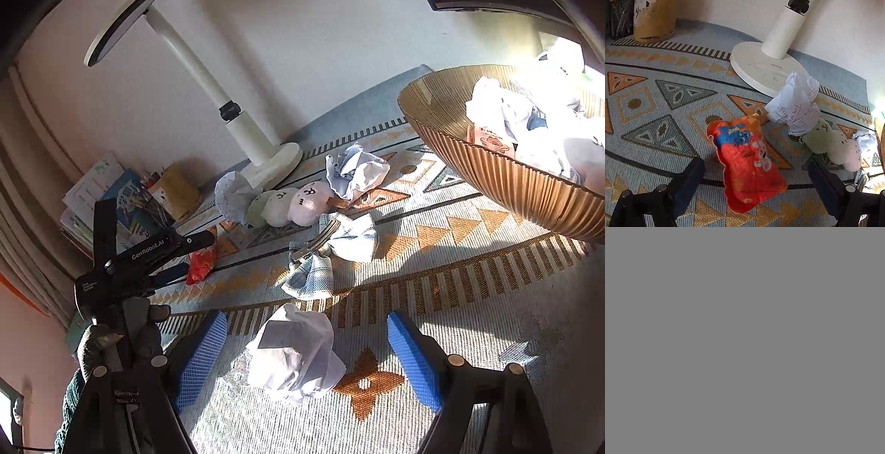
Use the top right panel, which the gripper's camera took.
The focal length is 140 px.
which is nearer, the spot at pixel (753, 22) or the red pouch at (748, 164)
the red pouch at (748, 164)
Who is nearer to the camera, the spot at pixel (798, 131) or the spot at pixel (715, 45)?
the spot at pixel (798, 131)
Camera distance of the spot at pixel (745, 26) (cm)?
28.0 cm
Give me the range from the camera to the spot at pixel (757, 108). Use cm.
18.4 cm
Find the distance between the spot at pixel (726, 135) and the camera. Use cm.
11.8 cm
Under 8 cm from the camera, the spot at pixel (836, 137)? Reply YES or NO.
NO
